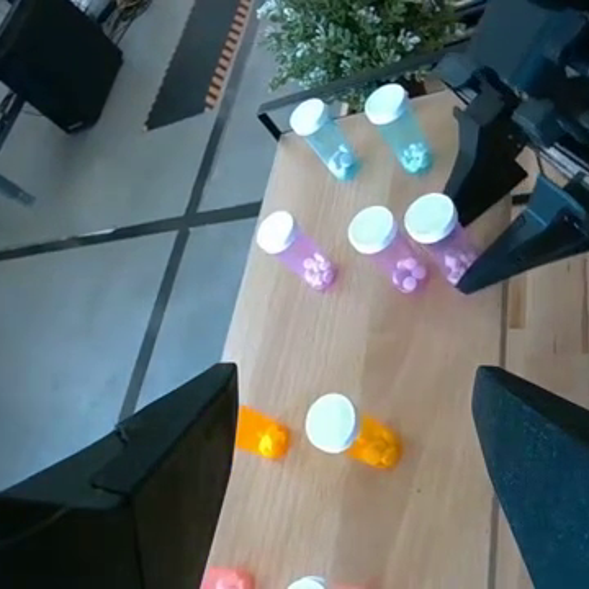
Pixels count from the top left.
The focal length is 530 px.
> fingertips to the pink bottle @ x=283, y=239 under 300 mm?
yep
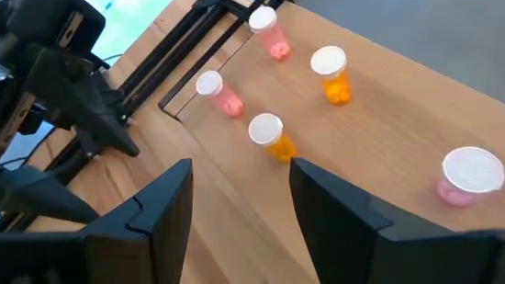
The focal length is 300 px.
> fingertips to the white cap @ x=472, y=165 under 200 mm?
yep
